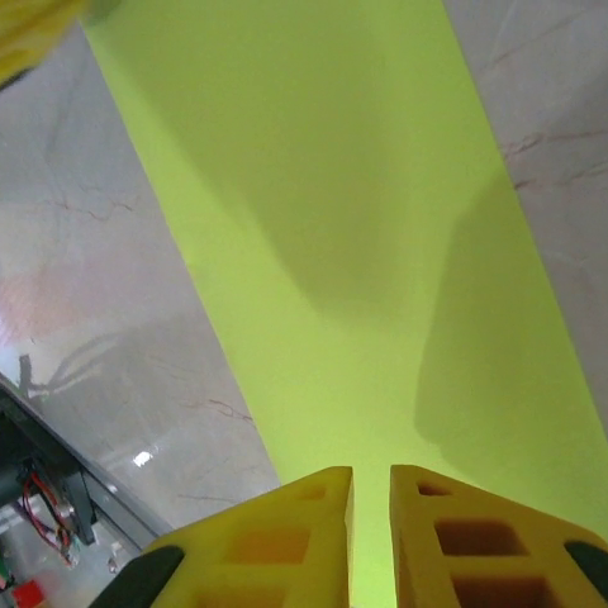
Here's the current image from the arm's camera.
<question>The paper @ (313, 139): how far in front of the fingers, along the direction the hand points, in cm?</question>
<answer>3.3cm.</answer>
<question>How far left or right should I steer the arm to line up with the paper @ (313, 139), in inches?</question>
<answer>Left: 0.4in.</answer>
